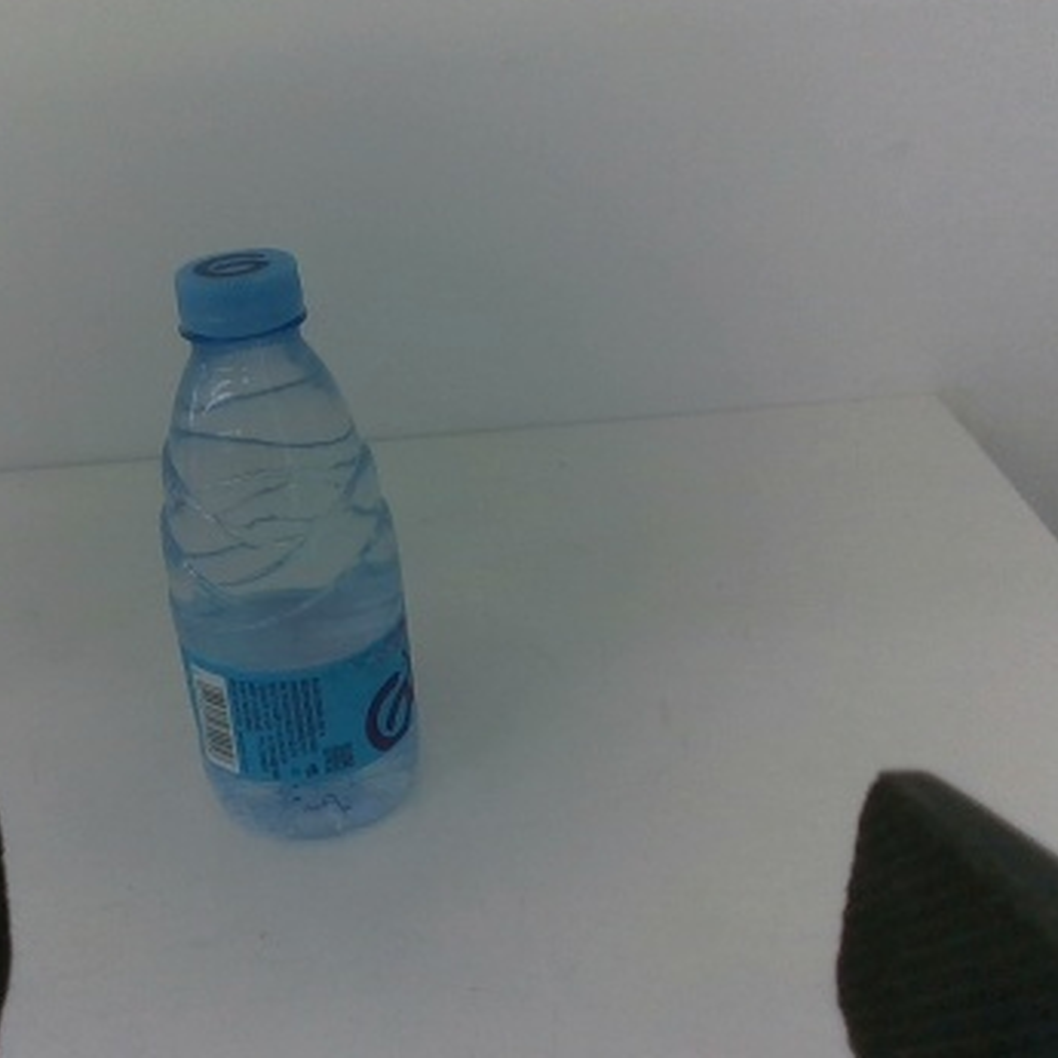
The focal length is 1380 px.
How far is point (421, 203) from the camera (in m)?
0.603
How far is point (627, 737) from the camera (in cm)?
42.3
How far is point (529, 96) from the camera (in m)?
0.579
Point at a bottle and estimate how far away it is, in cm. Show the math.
Position in the image: (280, 550)
Edge pixels: (167, 558), (389, 529)
Span in pixels = sqrt((389 - 167)^2 + (558 - 529)^2) = 224 px
Physical span ≈ 6.0 cm
Distance from the camera = focal length * physical span / span in pixels = 1380 * 6.0 / 224 = 37.0 cm
